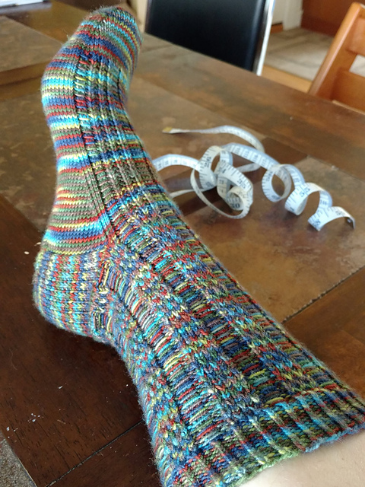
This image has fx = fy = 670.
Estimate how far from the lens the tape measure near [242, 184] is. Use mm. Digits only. 796
